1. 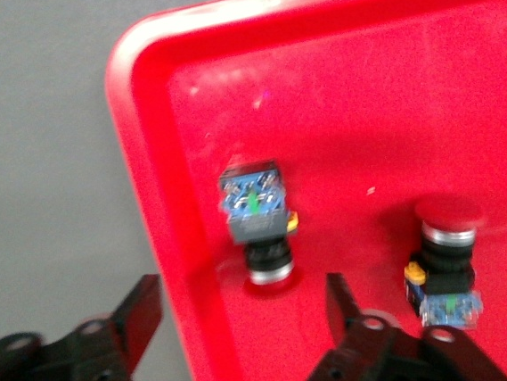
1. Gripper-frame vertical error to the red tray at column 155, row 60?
Offset is 11.9 centimetres up.
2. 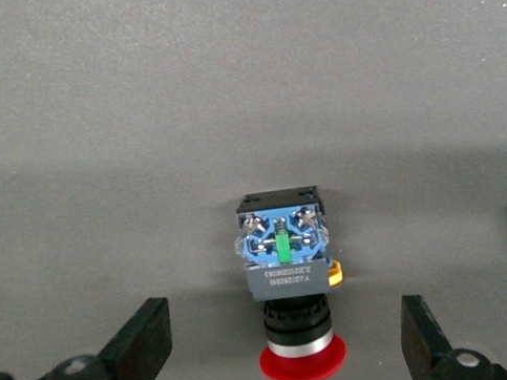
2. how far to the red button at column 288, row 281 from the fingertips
I'd put it at 1.7 centimetres.
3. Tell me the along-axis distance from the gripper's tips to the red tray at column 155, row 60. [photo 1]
About 3.3 centimetres.
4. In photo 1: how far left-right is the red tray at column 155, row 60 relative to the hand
Close to 4.9 centimetres to the left.
